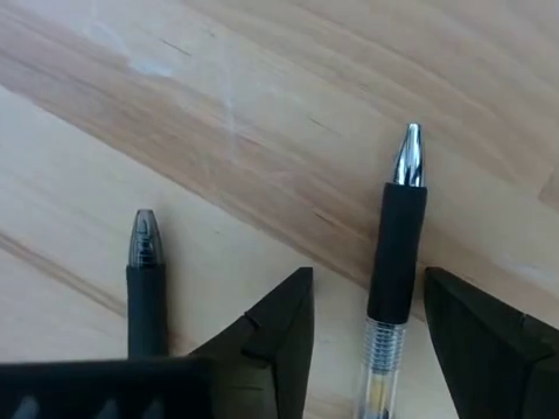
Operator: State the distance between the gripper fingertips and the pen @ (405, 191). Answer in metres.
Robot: 0.029
